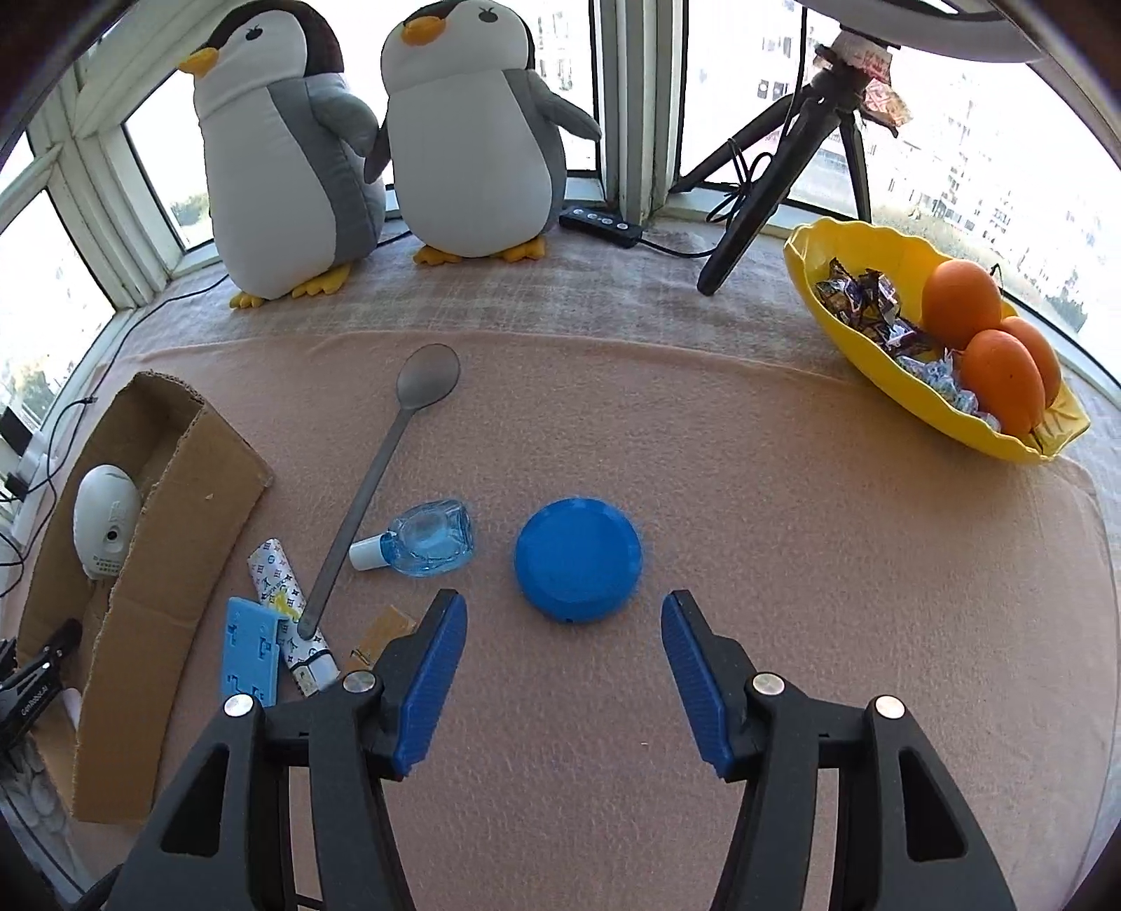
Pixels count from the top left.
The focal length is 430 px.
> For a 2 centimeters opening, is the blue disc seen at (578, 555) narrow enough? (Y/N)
N.
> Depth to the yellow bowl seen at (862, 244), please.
22.8 centimeters.
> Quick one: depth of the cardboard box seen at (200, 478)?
15.2 centimeters.
